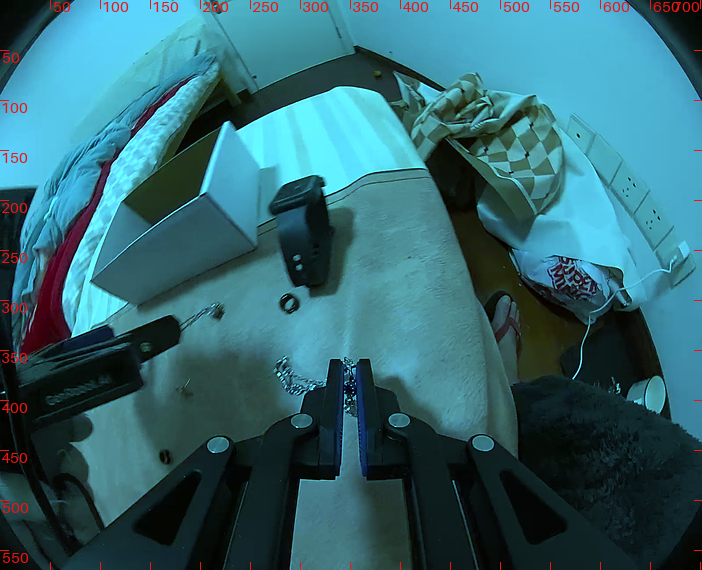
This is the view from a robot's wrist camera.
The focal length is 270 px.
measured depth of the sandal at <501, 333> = 47 cm
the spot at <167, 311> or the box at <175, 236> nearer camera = the box at <175, 236>
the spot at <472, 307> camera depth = 15 cm
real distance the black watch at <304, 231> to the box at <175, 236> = 11 cm
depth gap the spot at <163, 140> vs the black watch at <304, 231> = 47 cm
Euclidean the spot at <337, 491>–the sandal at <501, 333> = 46 cm
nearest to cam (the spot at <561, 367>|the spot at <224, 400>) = the spot at <224, 400>
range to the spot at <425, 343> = 15 cm
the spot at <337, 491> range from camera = 12 cm
